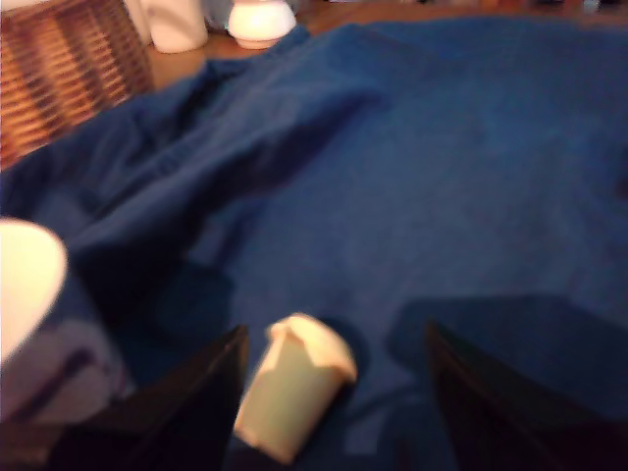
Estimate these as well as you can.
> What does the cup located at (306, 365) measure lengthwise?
Estimated 4.8 cm.
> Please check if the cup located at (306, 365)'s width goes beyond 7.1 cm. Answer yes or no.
No
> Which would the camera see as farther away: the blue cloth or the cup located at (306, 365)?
I'd go with the blue cloth.
